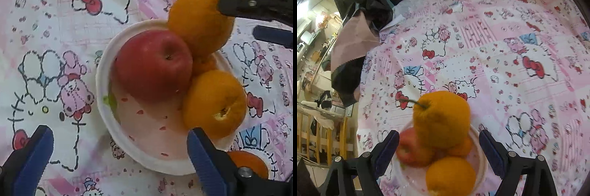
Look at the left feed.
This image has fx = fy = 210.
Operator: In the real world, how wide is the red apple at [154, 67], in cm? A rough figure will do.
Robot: 9 centimeters
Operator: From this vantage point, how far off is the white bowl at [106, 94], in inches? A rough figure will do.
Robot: 9 inches
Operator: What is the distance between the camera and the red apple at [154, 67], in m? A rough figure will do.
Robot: 0.20 meters
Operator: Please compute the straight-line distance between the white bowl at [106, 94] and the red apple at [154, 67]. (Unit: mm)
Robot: 61 millimeters
